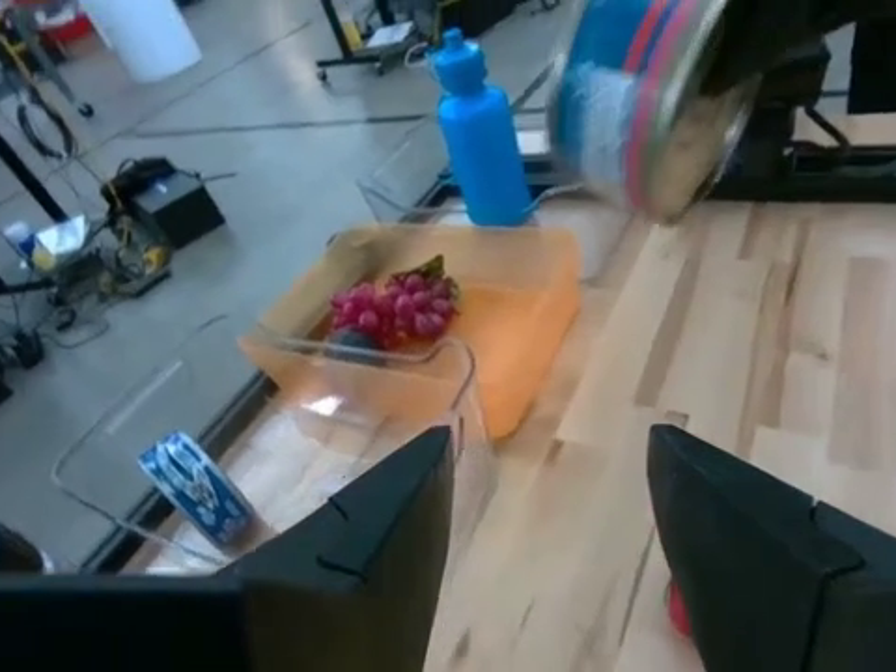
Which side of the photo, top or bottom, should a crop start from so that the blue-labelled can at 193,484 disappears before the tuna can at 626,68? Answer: bottom
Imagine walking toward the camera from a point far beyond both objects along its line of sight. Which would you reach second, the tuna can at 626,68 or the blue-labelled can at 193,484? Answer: the tuna can
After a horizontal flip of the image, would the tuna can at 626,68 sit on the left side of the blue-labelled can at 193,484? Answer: yes
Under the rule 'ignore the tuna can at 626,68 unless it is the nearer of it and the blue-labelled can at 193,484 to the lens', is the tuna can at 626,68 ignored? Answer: no
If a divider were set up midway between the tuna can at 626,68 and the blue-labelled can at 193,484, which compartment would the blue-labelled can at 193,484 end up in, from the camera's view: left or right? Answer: left
